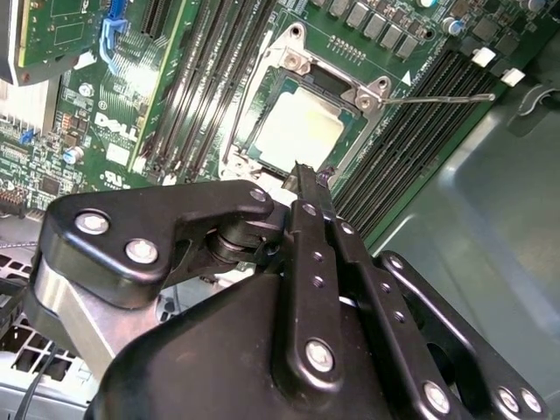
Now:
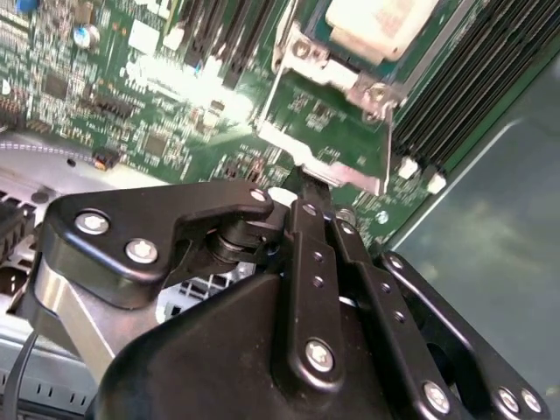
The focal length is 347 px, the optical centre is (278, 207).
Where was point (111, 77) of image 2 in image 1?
[93, 180]
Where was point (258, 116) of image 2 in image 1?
hidden
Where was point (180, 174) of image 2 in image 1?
hidden
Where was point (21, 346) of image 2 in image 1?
[23, 393]
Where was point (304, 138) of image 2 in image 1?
hidden
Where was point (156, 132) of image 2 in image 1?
hidden
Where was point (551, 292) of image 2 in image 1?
hidden
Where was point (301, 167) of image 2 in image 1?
hidden
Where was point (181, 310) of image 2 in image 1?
hidden
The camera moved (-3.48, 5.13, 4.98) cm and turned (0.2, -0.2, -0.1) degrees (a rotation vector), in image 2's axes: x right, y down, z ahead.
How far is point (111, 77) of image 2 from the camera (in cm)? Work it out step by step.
In image 1: (93, 180)
Lens distortion: small
With the camera's turn undone = (93, 180) rotated by (-0.2, 0.2, 0.1) degrees = (95, 181)
Disparity in y = 181 − 77 = 104 px
Pixels from centre = 181 − 207 = -26 px
Depth = (focal length × move down − pixels from centre × move ahead) / disparity = (347 × 5.13 − (-26) × 4.98) / 104 = (1780.11 − (-129.48)) / 104 = 1909.59 / 104 = 18.4 cm
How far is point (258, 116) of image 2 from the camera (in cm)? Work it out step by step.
In image 1: hidden, so can't triangulate
Estimated depth ≈ 19.3 cm
